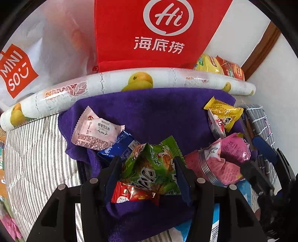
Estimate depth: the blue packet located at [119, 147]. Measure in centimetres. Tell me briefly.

The blue packet located at [119, 147] has a depth from the camera of 14.1cm.

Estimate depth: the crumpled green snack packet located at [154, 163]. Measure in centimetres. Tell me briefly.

The crumpled green snack packet located at [154, 163] has a depth from the camera of 10.5cm.

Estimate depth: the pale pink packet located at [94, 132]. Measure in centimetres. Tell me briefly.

The pale pink packet located at [94, 132] has a depth from the camera of 13.4cm.

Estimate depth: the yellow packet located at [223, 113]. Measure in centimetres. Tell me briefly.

The yellow packet located at [223, 113] has a depth from the camera of 19.5cm.

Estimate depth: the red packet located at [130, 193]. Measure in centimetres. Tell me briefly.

The red packet located at [130, 193] has a depth from the camera of 12.6cm.

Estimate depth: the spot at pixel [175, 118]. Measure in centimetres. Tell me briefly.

The spot at pixel [175, 118] has a depth from the camera of 20.8cm.

